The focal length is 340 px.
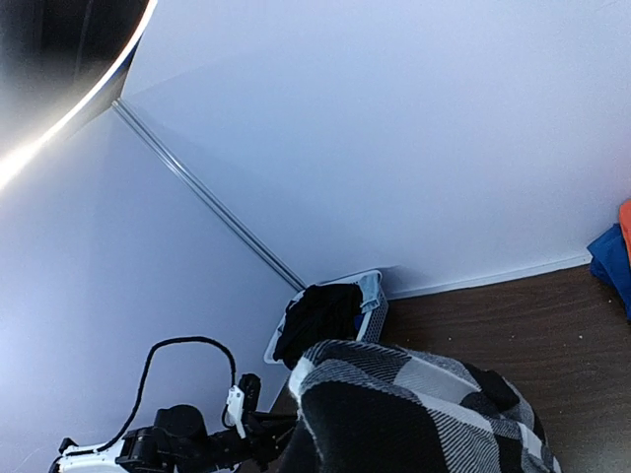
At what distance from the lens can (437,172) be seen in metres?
0.595

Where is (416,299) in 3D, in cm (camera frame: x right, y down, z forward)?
(24.4, 16.4, 81.8)

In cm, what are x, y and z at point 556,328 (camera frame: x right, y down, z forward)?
(42.4, 16.9, 48.2)

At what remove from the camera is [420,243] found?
0.741 metres

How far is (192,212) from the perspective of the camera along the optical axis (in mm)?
937

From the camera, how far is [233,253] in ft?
3.273

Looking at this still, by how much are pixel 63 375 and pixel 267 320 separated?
62.5 centimetres

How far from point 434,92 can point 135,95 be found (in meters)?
0.796

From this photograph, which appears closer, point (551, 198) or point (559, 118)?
point (559, 118)

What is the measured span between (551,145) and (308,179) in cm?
51.7

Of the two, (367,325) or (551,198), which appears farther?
(367,325)

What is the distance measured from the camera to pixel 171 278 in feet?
2.770

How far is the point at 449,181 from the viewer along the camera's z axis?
23.44 inches

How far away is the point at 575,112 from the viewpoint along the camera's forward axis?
387 millimetres

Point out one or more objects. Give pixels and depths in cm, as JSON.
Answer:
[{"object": "blue cloth", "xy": [611, 258], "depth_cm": 41.6}]

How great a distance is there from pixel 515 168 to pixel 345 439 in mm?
578

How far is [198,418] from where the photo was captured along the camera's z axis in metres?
0.374

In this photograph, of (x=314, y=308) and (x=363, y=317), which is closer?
(x=363, y=317)
